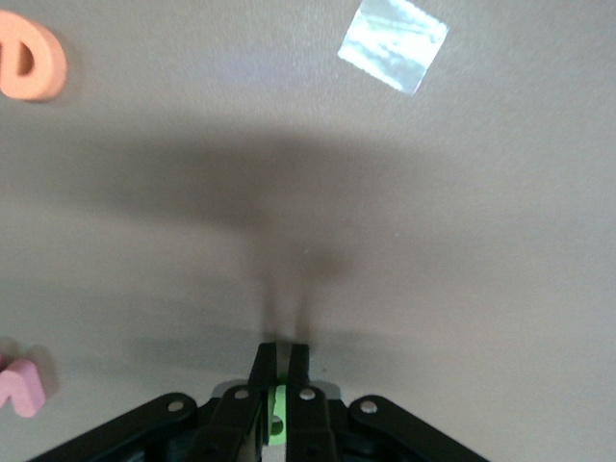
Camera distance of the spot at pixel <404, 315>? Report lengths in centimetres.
16 centimetres
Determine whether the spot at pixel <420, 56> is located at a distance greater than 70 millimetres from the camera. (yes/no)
Yes
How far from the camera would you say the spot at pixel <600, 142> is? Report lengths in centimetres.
14 centimetres
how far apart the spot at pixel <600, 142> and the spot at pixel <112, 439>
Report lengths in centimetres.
18 centimetres
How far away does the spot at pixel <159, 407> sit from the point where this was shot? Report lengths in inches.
4 inches
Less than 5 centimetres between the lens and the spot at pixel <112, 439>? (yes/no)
No
